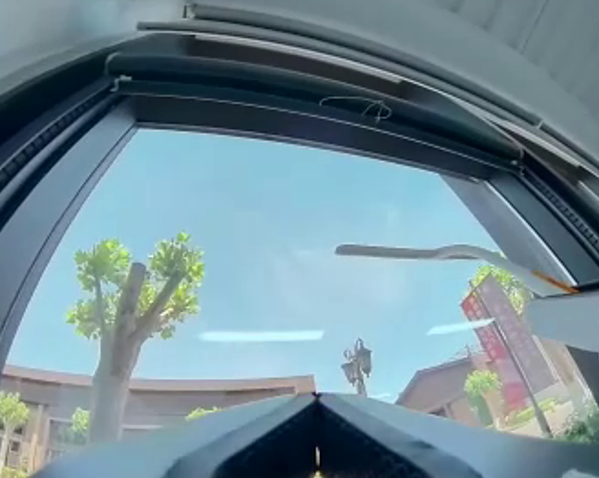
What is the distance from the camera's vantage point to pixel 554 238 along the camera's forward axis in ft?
1.388

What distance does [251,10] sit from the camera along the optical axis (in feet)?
2.866

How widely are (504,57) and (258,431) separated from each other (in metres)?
1.904

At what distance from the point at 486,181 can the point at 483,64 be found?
1.026 meters

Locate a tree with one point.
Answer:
(130, 301)

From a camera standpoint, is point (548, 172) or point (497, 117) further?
point (497, 117)

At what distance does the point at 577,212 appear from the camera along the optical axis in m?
0.394

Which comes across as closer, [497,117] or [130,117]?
[130,117]

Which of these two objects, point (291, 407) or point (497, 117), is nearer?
point (291, 407)

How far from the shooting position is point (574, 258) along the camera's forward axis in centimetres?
37.7

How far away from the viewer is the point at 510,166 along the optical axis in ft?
1.688

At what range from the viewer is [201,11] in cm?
82.0

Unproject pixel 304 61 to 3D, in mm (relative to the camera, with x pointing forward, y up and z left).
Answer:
(992, 694, -9)

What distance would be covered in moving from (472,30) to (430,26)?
1.007 ft

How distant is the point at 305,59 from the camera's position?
992 mm

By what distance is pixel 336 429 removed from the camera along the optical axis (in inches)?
3.20

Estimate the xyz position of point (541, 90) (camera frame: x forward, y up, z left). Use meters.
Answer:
(1.253, 0.954, -1.459)

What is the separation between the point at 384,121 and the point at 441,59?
1023 mm
